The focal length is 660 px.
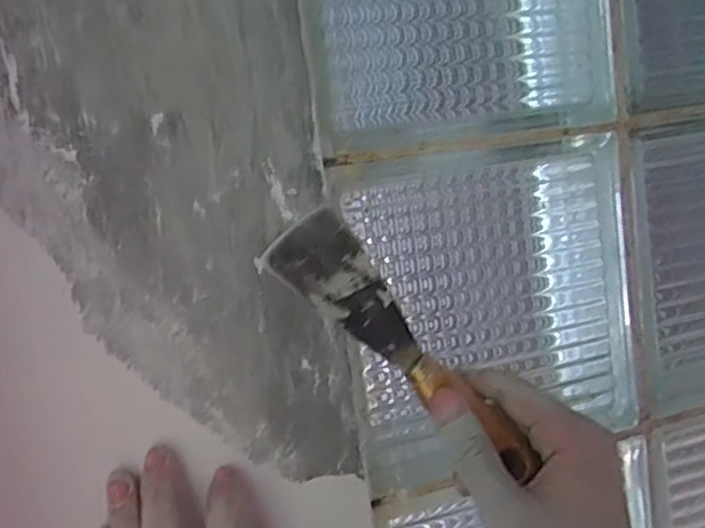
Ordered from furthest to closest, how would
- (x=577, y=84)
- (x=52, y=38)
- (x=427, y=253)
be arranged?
(x=427, y=253)
(x=577, y=84)
(x=52, y=38)

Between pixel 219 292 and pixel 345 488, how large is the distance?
12.0cm

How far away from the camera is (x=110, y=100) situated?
292 millimetres

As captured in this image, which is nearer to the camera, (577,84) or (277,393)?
(277,393)

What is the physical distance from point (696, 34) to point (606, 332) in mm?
267

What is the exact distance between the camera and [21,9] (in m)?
0.279

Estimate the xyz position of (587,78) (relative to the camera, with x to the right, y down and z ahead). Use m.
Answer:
(0.140, -0.110, 0.391)

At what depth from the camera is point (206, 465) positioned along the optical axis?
0.320 metres

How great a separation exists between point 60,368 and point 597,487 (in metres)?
0.253

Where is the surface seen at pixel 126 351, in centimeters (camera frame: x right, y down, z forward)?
(-10.5, 4.1, 30.6)

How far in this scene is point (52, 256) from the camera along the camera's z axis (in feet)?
0.963

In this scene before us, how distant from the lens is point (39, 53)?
0.283m

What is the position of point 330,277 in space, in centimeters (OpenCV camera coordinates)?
(-1.1, 0.6, 32.0)

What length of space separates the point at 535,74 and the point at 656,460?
0.878 ft

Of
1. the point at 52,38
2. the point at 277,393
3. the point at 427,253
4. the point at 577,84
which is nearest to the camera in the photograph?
the point at 52,38

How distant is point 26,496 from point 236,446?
9.6 centimetres

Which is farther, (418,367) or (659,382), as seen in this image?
(659,382)

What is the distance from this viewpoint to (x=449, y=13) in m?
0.450

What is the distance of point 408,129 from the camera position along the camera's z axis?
0.452 metres

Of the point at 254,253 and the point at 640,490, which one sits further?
the point at 640,490

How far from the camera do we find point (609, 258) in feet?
1.323

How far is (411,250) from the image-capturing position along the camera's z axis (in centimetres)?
45.3

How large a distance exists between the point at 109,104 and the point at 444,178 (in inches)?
9.38
